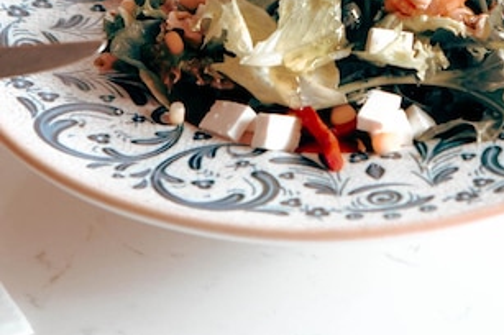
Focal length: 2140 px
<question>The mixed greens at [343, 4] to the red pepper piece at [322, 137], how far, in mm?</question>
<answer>66</answer>
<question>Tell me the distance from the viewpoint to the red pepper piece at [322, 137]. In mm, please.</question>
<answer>803</answer>
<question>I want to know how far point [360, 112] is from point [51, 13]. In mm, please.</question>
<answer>156</answer>
